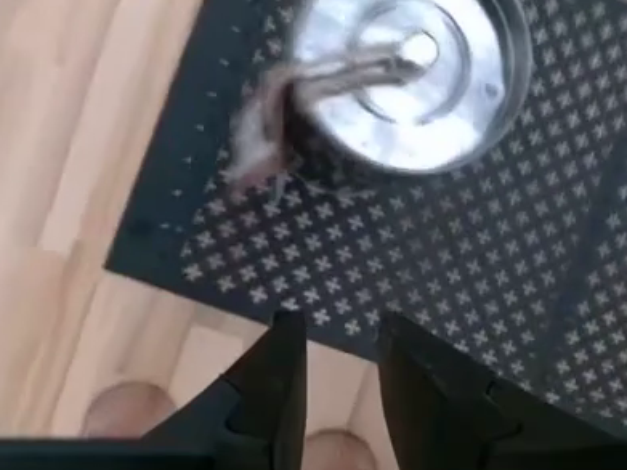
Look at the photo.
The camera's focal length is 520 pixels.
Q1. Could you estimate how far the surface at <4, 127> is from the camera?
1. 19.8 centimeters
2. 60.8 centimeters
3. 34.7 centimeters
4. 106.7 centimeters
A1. 3.

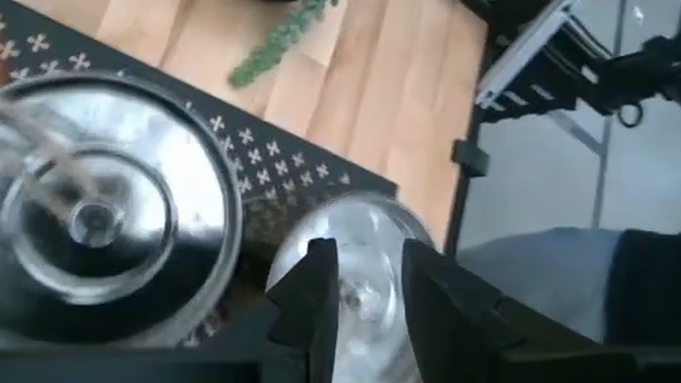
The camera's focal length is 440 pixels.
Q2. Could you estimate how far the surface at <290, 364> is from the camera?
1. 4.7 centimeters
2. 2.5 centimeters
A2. 1.

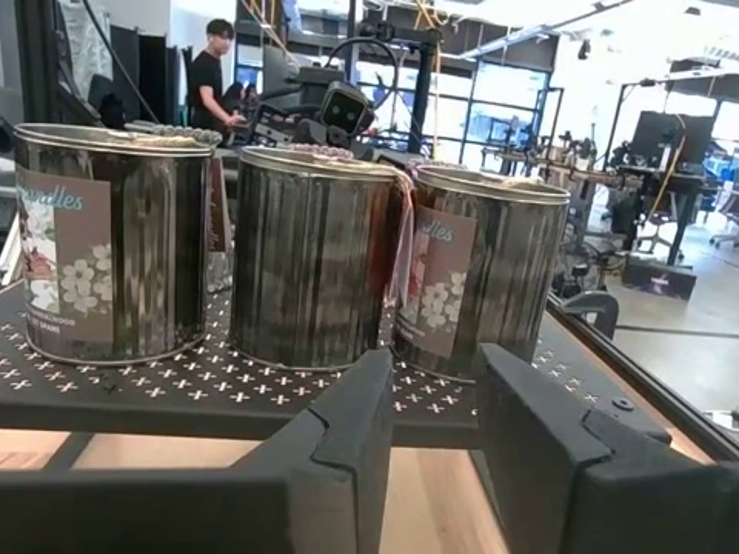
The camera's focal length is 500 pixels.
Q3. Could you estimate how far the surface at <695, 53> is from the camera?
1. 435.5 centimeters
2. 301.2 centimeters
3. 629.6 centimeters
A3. 1.

